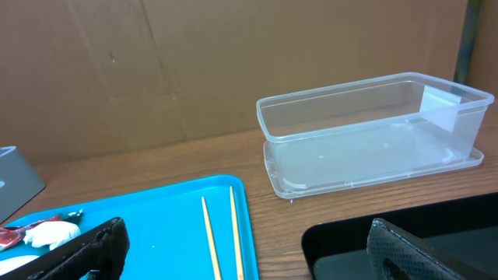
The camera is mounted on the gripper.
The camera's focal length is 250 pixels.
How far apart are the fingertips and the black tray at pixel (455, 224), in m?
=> 0.298 m.
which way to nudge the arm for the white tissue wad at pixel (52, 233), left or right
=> Left.
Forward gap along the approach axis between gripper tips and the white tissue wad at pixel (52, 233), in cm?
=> 18.9 cm.
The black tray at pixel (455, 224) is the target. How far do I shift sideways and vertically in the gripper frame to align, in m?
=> Right 0.229 m and down 0.129 m.
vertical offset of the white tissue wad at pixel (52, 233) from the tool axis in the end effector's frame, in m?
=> Down 0.195 m.
